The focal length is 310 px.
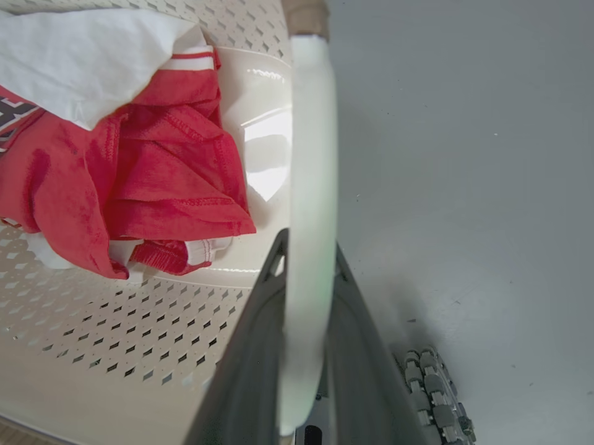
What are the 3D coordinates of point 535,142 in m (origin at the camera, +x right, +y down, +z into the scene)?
(0.297, -0.100, 0.370)

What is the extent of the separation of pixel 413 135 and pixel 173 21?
0.312 meters

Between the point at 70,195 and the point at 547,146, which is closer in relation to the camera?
the point at 70,195

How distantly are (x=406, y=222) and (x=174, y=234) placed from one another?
31.3cm

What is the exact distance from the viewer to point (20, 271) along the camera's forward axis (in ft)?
0.799

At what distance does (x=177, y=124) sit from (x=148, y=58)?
4.7 cm

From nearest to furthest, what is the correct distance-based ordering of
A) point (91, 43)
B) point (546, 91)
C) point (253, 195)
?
1. point (91, 43)
2. point (253, 195)
3. point (546, 91)

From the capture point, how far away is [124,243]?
0.236m

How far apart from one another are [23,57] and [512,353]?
608 millimetres

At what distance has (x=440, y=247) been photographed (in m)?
0.422

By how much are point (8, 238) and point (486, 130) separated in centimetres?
51.9

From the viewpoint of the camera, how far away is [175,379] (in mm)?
204

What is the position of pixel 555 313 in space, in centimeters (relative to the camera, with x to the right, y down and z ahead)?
(34.9, 12.3, 39.9)

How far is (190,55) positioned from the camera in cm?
22.3

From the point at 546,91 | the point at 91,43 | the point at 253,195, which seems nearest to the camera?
the point at 91,43

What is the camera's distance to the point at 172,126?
0.755 feet

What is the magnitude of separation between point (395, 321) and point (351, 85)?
345mm

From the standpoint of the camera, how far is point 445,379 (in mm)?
401

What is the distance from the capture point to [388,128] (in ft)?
1.349

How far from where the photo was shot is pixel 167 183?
0.742 feet

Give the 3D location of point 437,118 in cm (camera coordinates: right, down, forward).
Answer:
(18.3, -13.6, 39.4)

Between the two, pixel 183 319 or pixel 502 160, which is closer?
pixel 183 319
